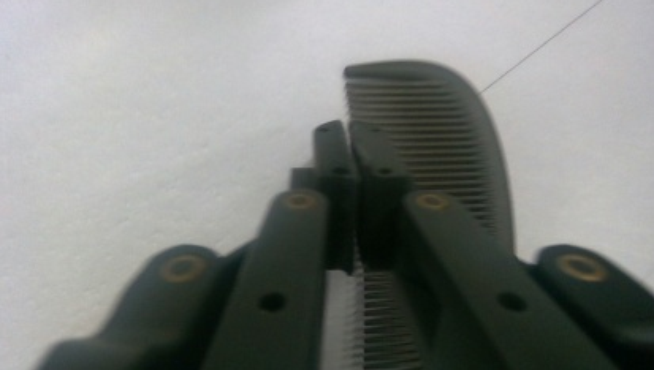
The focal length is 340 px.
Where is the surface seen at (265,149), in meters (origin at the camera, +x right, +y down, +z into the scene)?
(-0.020, -0.012, 0.111)

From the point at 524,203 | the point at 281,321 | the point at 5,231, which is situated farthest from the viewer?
the point at 524,203

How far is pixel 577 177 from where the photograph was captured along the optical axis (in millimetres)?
128

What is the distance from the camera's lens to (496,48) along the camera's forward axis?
0.416 ft

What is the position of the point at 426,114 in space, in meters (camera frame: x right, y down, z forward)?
(0.031, -0.022, 0.109)

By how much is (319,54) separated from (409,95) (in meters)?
0.034

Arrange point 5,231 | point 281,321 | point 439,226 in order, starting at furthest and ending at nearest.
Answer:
point 5,231 > point 439,226 > point 281,321

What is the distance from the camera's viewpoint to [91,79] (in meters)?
0.104

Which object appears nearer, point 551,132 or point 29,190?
point 29,190

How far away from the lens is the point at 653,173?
0.133m

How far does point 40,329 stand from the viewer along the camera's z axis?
97 millimetres

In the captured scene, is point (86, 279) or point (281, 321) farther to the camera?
point (86, 279)

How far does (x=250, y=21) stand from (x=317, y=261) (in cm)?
8.9

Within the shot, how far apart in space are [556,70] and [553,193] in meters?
0.047

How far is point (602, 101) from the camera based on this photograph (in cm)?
13.2

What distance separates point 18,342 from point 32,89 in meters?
0.074

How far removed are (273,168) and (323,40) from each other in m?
0.047

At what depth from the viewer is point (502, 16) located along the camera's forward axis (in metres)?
0.128

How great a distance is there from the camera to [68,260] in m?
0.100

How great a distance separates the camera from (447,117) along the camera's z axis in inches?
4.31

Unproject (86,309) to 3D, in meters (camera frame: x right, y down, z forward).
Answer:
(-0.071, 0.036, 0.099)

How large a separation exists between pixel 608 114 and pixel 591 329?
11.6 centimetres
